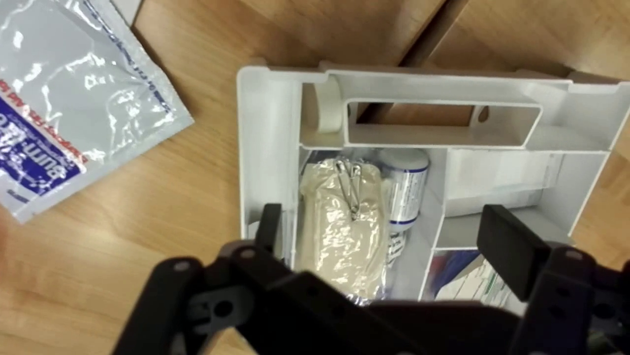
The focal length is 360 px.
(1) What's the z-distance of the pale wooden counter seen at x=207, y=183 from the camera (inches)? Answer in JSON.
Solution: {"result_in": 9.9}
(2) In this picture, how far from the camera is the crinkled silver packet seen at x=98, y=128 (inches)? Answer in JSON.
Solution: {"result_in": 8.5}
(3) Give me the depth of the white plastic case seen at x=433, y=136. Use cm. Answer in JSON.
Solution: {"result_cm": 22.7}
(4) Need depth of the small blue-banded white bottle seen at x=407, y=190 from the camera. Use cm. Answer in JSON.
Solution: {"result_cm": 22.7}
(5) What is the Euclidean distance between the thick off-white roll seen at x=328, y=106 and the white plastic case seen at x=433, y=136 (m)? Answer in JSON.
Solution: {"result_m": 0.077}
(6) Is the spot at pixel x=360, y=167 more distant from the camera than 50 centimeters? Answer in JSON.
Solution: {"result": false}
